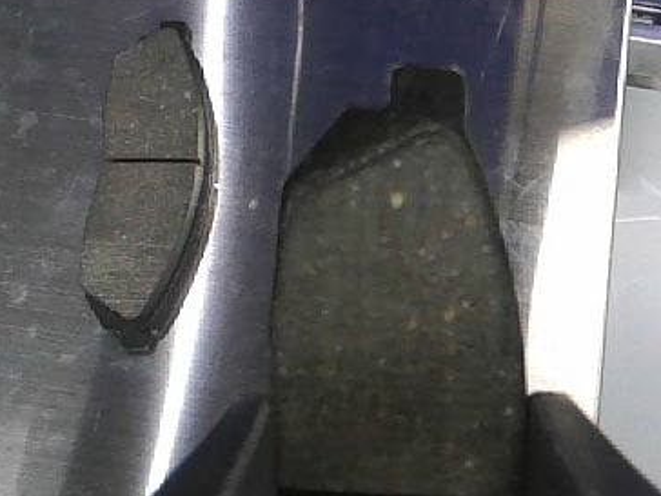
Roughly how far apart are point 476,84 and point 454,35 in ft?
0.070

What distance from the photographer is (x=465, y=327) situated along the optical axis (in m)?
0.123

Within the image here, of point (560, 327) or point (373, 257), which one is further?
point (560, 327)

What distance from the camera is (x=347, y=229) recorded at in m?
0.126

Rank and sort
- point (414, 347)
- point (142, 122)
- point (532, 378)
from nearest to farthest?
point (414, 347)
point (532, 378)
point (142, 122)

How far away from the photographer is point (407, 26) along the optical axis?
32.6cm

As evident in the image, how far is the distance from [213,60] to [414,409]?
229 mm

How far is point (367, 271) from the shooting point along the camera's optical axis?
0.125m

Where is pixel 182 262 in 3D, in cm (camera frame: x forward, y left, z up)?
(30.1, 4.8, -0.5)

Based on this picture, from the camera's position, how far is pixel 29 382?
296 millimetres

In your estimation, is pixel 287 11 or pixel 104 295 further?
pixel 287 11

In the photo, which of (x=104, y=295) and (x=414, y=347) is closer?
(x=414, y=347)

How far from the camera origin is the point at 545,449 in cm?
10.7

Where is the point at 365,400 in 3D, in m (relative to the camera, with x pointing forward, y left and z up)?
(0.124, -0.005, -0.021)

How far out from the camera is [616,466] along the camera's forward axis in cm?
9.5

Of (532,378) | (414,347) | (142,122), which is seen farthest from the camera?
(142,122)

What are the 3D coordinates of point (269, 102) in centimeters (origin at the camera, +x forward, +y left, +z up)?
(32.1, 2.1, 5.2)

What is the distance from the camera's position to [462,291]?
124 millimetres

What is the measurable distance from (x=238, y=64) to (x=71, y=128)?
62mm

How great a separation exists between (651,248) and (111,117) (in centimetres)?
86.9

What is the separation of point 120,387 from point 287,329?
0.593 feet

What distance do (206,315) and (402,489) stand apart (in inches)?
7.19

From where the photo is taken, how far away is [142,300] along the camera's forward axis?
0.967 ft
